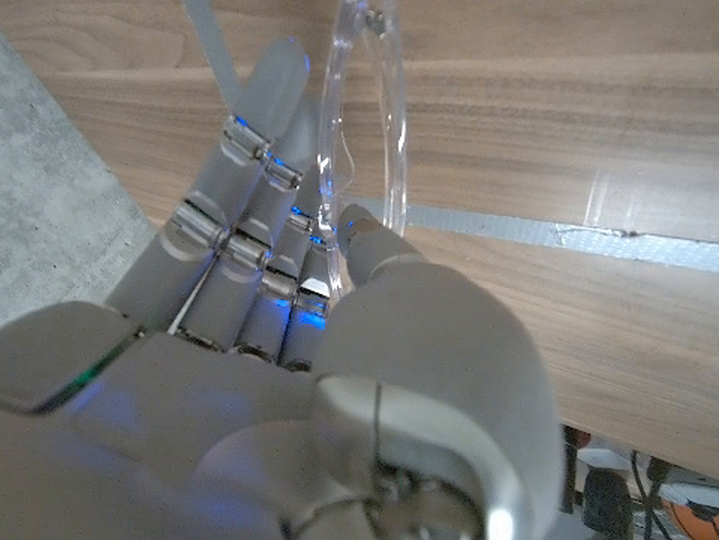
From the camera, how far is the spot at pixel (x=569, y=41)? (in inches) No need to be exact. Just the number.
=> 6
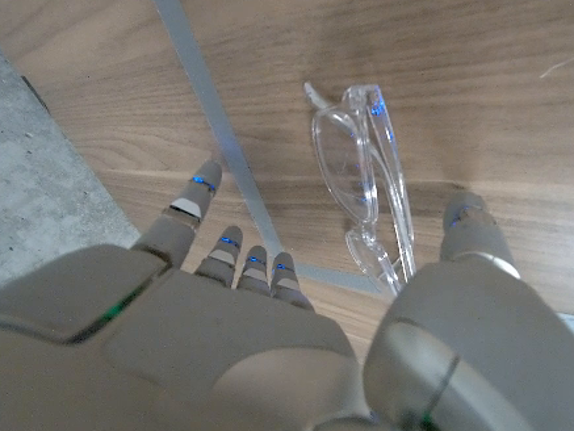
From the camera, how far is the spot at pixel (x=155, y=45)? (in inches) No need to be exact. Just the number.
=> 7
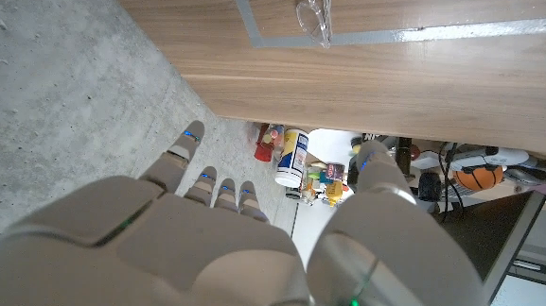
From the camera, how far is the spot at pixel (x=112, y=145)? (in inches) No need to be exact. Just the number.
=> 15
